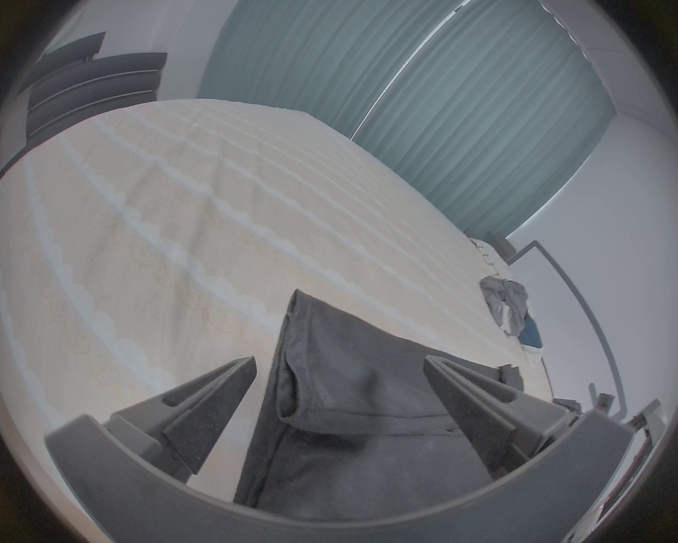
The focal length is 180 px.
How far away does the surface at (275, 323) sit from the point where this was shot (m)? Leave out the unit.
0.132

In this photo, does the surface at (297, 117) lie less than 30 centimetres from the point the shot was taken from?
No.

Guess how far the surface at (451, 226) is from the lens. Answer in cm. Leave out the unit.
105.0

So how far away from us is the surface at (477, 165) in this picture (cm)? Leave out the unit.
111.7

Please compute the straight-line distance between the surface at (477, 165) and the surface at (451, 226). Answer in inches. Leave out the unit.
26.7

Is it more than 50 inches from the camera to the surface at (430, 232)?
No.

